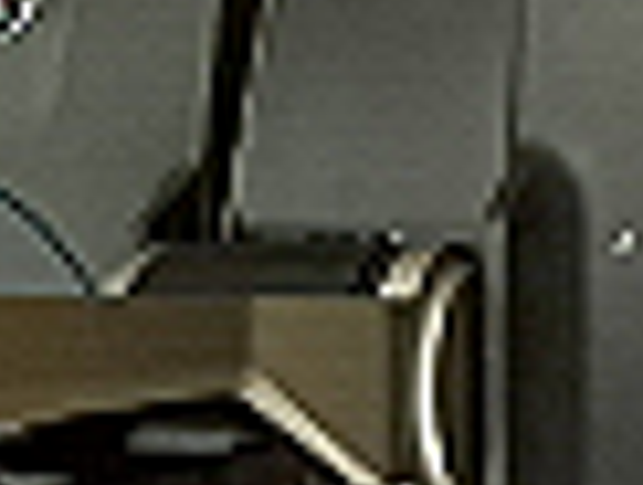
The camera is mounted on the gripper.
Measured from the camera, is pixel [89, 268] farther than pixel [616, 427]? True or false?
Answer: true
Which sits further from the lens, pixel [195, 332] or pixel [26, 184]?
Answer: pixel [26, 184]
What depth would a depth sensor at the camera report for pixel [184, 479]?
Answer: 32.0 cm
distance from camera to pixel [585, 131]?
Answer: 44.2 cm
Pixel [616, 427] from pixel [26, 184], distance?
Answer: 40.3 cm
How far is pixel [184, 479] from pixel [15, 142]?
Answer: 38.7 cm
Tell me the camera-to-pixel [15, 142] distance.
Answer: 64.2 cm
